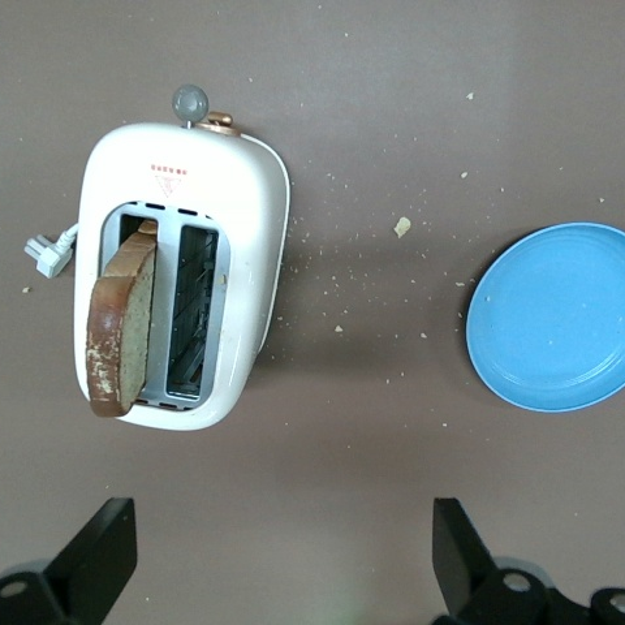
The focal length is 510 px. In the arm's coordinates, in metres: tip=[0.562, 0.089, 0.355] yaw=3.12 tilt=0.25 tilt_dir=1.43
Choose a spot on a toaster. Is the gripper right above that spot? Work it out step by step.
Toaster: pixel (197, 189)
Where the gripper would land: (317, 261)
Gap right in the image: about -0.072 m
Gap up in the image: about 0.086 m
Image right, in the arm's axes = (cos(yaw), sin(yaw)) = (cos(3.12), sin(3.12)) = (-1.000, 0.022)
Image up, in the arm's axes = (-sin(yaw), cos(yaw)) = (-0.022, -1.000)
Move = gap right * image right + gap up * image up = -0.072 * (-1.000, 0.022) + 0.086 * (-0.022, -1.000) = (0.070, -0.088) m
Target = tip + move = (0.562, 0.089) + (0.070, -0.088) = (0.632, 0.001) m
Distance to move = sqrt(0.070^2 + (-0.088)^2) = 0.112 m
Lined up (within 0.02 m)? 0.112 >= 0.02, so no
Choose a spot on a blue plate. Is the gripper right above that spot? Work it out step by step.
Blue plate: pixel (567, 318)
Where the gripper would land: (317, 261)
Gap right in the image: about 0.256 m
Gap up in the image: about -0.063 m
Image right, in the arm's axes = (cos(yaw), sin(yaw)) = (cos(3.12), sin(3.12)) = (-1.000, 0.022)
Image up, in the arm's axes = (-sin(yaw), cos(yaw)) = (-0.022, -1.000)
Move = gap right * image right + gap up * image up = 0.256 * (-1.000, 0.022) + (-0.063) * (-0.022, -1.000) = (-0.255, 0.069) m
Target = tip + move = (0.562, 0.089) + (-0.255, 0.069) = (0.307, 0.158) m
Distance to move = sqrt((-0.255)^2 + 0.069^2) = 0.264 m
Lined up (within 0.02 m)? 0.264 >= 0.02, so no
